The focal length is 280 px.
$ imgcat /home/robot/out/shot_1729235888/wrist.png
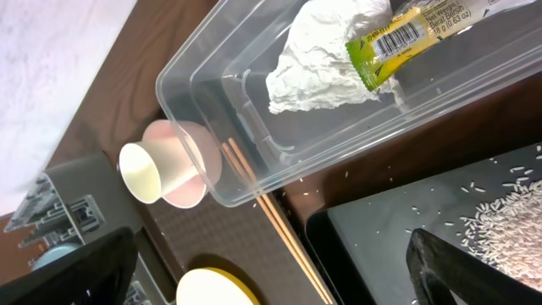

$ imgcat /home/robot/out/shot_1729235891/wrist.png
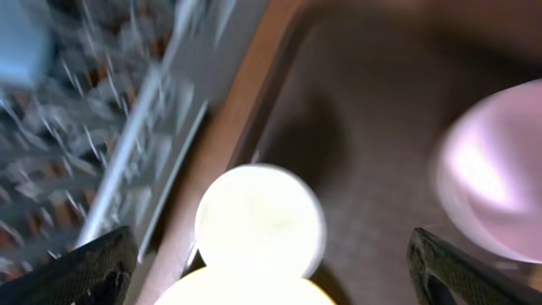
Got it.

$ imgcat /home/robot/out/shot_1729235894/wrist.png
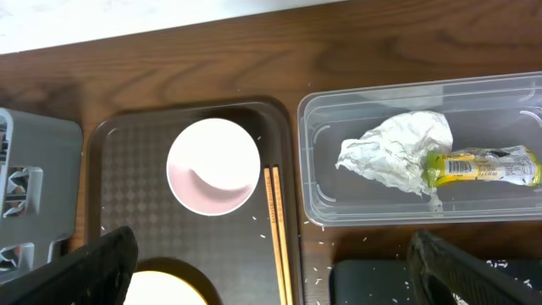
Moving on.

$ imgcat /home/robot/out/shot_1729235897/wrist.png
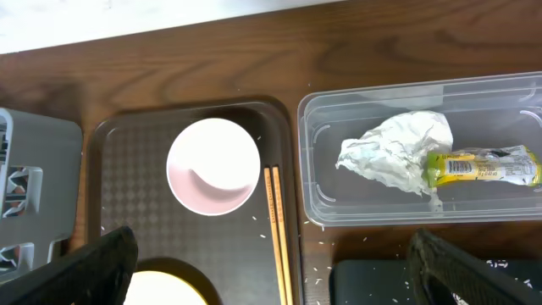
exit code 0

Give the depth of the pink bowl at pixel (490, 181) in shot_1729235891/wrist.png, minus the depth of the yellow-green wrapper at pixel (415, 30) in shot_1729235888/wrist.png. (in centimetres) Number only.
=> 3.6
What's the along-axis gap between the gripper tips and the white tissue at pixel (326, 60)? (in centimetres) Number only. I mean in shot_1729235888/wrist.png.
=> 17.8
